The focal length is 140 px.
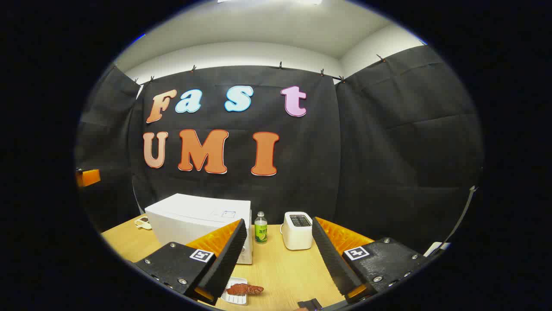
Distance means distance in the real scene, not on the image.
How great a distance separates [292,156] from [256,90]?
605 millimetres

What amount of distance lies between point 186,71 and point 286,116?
1036mm

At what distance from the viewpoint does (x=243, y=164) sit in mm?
873

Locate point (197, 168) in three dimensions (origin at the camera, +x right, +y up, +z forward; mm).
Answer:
(-538, -76, 812)

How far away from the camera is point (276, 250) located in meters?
0.526

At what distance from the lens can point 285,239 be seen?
583 millimetres

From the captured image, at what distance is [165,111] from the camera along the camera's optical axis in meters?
0.764

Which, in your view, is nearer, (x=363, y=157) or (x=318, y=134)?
(x=363, y=157)

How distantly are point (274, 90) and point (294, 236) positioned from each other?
1.052 m

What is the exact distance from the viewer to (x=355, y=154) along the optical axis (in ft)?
2.938

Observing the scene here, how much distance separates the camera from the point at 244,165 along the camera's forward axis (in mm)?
876

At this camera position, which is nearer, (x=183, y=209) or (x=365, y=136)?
(x=183, y=209)

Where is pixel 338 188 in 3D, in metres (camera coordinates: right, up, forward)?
(0.490, -0.274, 1.000)

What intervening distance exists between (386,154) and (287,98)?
80.9cm

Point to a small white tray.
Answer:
(235, 297)

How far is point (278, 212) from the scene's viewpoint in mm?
909

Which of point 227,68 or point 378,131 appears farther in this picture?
point 227,68

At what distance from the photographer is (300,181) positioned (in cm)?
94.7
